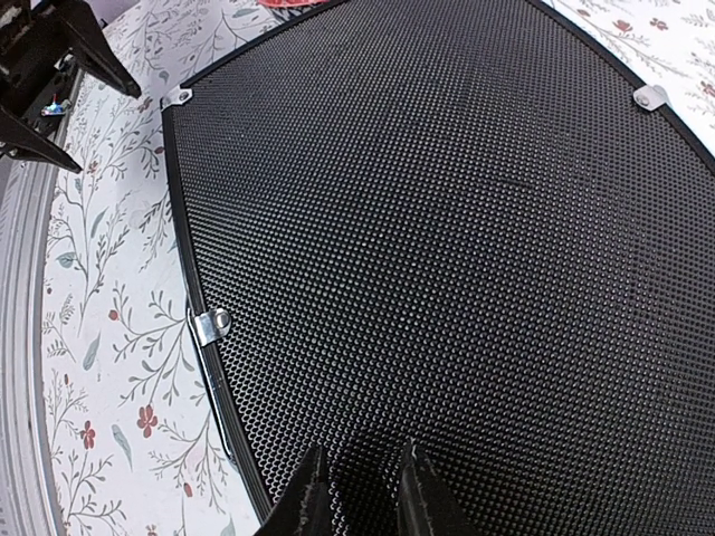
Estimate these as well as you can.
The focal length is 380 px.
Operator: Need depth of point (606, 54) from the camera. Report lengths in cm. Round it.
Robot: 12 centimetres
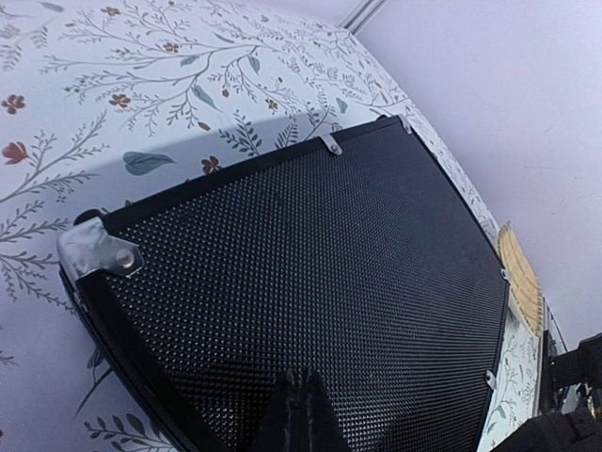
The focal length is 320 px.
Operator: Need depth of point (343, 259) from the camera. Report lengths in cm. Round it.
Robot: 14 centimetres
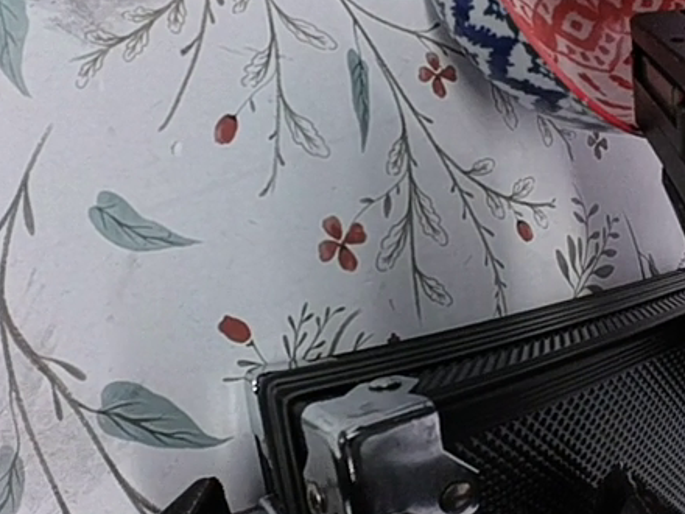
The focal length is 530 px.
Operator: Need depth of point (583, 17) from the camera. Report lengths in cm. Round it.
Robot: 16 centimetres
